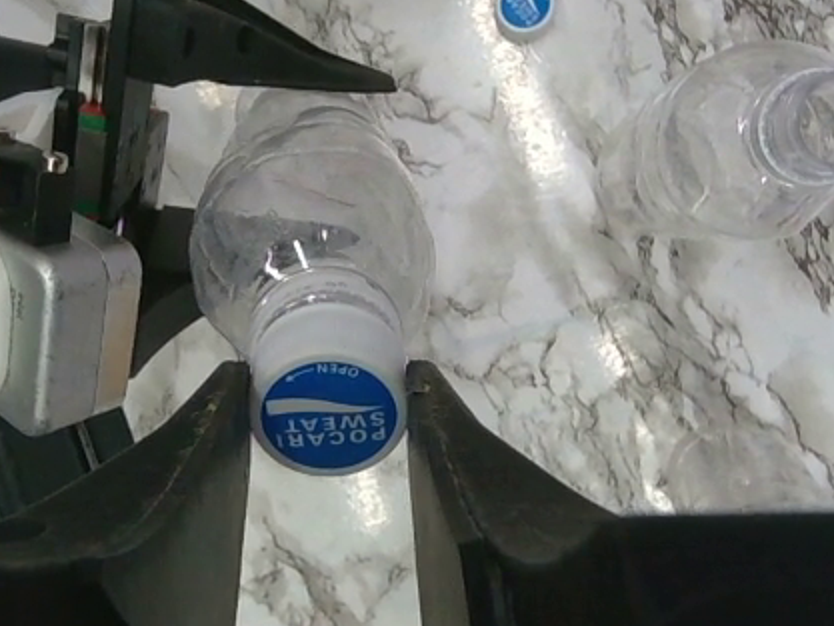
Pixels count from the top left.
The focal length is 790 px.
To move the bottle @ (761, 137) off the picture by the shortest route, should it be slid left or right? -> right
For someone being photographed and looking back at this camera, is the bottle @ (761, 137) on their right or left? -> left
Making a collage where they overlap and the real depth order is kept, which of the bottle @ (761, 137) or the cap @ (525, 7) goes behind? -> the cap
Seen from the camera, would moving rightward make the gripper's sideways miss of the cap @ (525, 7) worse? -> no
